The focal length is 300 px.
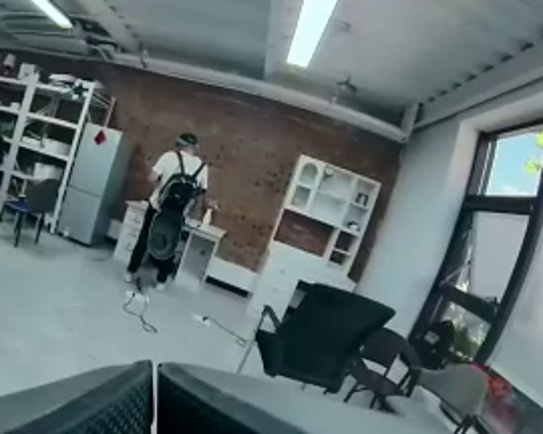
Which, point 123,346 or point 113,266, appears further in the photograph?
point 113,266

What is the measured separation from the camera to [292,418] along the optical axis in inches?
2.93

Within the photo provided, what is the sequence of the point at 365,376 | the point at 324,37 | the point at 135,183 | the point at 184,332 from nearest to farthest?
the point at 365,376 → the point at 184,332 → the point at 324,37 → the point at 135,183

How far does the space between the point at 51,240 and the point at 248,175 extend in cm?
392.0

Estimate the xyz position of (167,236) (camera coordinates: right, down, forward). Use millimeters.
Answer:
(-1541, 300, 4422)

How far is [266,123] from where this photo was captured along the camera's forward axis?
5.824 m

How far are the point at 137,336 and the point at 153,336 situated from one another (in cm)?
20.9

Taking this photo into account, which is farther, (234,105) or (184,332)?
(234,105)

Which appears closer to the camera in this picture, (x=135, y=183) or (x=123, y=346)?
(x=123, y=346)

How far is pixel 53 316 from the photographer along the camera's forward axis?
251.2 cm

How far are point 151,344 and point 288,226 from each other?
351.4 cm

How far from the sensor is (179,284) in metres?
5.168

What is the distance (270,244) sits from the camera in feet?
18.518

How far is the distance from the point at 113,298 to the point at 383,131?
5280mm

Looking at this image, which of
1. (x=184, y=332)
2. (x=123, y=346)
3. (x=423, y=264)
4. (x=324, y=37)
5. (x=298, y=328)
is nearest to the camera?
(x=298, y=328)

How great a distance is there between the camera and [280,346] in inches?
92.82

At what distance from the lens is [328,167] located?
18.312 ft

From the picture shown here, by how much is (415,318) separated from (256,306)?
2.449 m

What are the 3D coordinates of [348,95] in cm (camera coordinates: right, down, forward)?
(157.4, -228.8, 592.7)

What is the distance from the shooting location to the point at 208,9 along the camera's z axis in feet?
12.818

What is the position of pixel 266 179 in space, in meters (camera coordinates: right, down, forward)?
(-0.080, -0.700, 5.887)

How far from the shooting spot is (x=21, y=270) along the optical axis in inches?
117.36

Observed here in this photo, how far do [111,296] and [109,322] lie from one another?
698 mm
